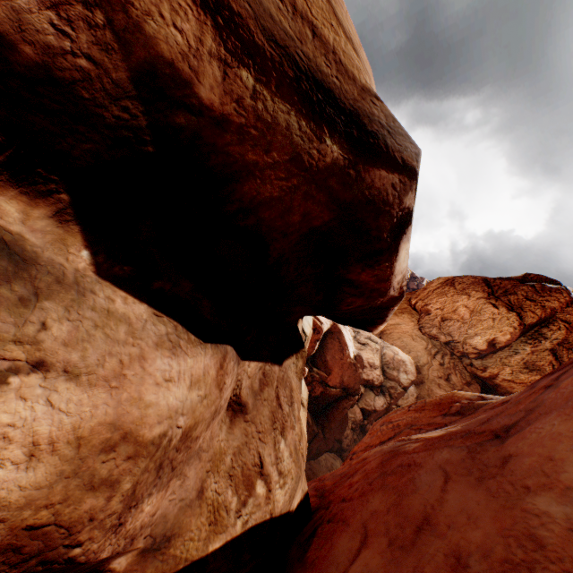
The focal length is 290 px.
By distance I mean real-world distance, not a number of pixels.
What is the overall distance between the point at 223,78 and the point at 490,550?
4.41 metres

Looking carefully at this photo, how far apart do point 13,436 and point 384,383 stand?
36.2 meters

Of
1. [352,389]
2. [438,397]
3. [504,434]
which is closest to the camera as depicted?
[504,434]

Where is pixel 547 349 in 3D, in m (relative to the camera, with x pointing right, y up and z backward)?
(26.92, -6.51, -29.55)

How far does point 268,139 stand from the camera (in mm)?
2203

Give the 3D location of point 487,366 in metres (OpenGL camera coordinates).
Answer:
(23.15, -9.23, -33.00)

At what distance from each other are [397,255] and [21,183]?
348cm

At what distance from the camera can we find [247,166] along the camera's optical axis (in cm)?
223

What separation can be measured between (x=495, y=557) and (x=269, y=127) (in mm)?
4090

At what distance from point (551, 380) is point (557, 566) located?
442 centimetres

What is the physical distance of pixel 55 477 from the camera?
1544 millimetres

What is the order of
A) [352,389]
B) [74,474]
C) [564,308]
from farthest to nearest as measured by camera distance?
[564,308] → [352,389] → [74,474]

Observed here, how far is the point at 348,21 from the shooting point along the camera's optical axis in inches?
121

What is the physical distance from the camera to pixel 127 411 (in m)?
1.93

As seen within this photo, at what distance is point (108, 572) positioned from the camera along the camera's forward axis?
2.27m

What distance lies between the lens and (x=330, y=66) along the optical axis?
266cm

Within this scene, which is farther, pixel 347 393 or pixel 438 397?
pixel 347 393

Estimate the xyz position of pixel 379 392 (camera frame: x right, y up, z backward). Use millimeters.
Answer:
(10704, -12255, -33094)

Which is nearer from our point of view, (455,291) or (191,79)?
(191,79)

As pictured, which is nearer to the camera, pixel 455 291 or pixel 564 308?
pixel 564 308

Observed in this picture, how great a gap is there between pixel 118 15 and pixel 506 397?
12262mm

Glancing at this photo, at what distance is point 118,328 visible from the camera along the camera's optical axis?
6.70 ft

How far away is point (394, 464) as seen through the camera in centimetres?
529
